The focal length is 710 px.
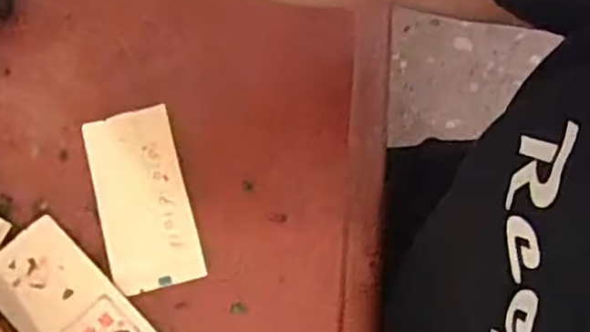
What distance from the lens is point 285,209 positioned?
17.38 inches

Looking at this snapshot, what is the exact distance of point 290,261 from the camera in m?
0.43

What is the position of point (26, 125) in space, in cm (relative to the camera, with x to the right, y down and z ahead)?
(-17.0, -2.6, 47.3)

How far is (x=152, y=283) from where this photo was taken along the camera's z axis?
1.374 feet

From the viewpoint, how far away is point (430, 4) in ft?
1.34

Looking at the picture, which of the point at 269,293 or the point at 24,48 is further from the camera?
the point at 24,48

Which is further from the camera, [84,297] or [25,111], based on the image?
[25,111]

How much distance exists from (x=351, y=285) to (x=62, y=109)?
219 millimetres

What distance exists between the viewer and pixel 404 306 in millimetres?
437

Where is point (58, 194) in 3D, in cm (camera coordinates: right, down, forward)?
(-14.2, 1.8, 44.5)

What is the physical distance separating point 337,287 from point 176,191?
114 millimetres

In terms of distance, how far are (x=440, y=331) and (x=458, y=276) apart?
0.04 metres

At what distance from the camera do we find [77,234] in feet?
1.41

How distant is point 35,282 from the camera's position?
407 mm

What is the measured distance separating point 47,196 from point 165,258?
8.4cm

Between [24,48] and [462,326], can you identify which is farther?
[24,48]

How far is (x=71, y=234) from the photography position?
425 millimetres

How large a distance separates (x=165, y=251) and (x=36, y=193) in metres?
0.09

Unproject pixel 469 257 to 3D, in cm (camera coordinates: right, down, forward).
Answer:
(11.0, 5.8, 43.9)

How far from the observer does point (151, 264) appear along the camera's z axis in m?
0.42

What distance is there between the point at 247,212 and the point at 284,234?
0.03m
